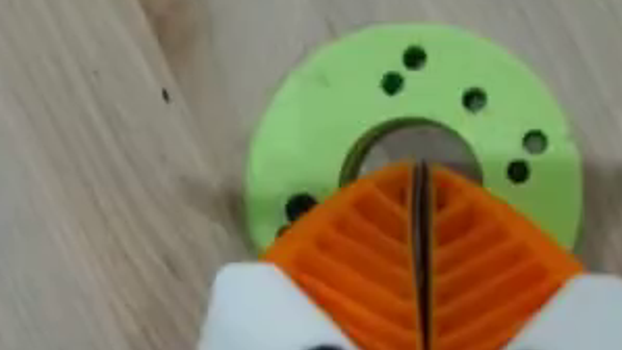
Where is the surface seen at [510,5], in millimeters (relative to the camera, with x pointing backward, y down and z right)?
(-215, -49, 58)

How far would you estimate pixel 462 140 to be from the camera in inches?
7.89

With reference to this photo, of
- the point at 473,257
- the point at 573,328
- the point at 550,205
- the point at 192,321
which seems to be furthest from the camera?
the point at 192,321

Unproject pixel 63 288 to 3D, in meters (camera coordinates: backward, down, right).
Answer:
(-0.231, 0.033, -0.070)

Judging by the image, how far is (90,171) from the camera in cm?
23.3

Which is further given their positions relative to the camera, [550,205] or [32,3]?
[32,3]

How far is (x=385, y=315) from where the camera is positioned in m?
0.16

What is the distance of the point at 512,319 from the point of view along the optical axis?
14.9 centimetres

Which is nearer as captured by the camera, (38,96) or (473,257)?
(473,257)

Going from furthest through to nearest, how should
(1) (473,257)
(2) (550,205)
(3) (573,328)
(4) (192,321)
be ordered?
(4) (192,321) → (2) (550,205) → (1) (473,257) → (3) (573,328)

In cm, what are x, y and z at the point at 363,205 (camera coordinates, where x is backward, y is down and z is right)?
(-17.8, 0.7, 1.2)

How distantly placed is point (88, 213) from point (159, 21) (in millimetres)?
60

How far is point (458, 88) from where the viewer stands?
0.652 feet

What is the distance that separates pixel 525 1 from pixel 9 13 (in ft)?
0.50

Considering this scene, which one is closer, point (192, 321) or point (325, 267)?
point (325, 267)

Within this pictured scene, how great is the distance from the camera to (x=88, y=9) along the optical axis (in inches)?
9.33

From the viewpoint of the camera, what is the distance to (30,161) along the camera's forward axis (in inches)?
9.29

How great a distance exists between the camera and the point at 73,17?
237 mm

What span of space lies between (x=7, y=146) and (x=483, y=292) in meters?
0.15

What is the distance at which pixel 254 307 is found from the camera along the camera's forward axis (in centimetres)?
15.1

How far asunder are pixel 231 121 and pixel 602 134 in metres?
0.11

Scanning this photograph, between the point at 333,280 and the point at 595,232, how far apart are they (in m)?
0.09
